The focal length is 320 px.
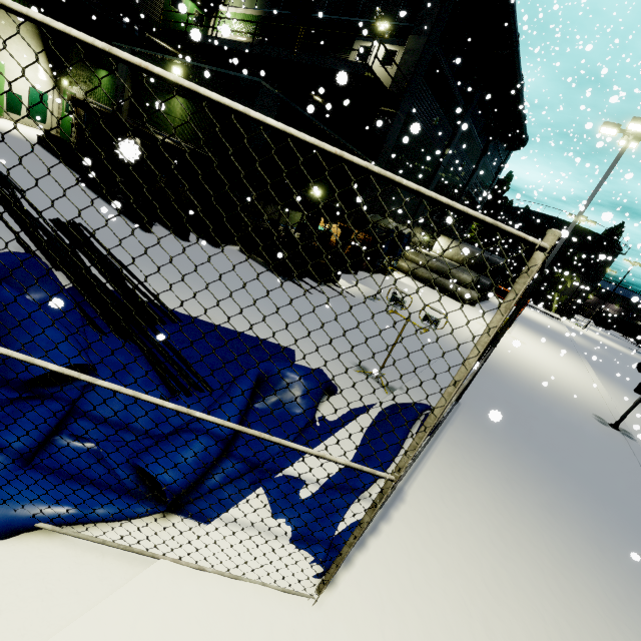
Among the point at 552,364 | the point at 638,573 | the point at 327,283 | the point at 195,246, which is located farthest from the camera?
the point at 552,364

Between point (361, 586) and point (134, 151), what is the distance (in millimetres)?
3785

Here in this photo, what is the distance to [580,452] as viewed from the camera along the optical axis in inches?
278

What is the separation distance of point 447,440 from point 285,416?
2.90 m

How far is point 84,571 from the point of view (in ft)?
7.47

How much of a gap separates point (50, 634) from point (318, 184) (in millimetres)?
14515

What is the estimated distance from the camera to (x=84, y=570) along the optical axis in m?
2.28

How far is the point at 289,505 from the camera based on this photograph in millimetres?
3170

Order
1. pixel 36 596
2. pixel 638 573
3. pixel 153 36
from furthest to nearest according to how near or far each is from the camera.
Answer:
pixel 153 36 > pixel 638 573 > pixel 36 596

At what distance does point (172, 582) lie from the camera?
2305mm

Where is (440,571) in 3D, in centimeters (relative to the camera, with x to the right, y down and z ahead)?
(119, 250, 319)

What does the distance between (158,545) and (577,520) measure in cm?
575

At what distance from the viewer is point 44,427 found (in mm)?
2828

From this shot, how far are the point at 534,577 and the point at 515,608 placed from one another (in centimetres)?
63

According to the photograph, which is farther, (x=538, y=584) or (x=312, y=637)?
(x=538, y=584)

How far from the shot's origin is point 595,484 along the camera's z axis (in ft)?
19.8

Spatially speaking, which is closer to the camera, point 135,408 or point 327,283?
point 135,408

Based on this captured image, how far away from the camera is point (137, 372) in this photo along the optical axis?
13.1 feet

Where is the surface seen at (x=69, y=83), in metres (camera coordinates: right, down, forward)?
(-13.05, -12.32, 16.67)

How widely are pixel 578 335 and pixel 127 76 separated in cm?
4399

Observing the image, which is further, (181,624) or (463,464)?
(463,464)

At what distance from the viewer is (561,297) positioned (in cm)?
4816

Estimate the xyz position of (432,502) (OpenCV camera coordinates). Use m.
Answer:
(1.39, 2.26, 3.98)
